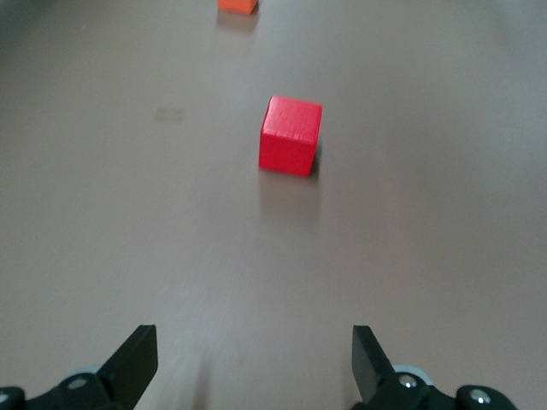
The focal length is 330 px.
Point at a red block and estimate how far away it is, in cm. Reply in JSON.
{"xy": [289, 132], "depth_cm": 27.9}
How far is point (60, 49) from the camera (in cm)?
38.7
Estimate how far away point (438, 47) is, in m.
0.462
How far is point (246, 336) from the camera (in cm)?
22.9
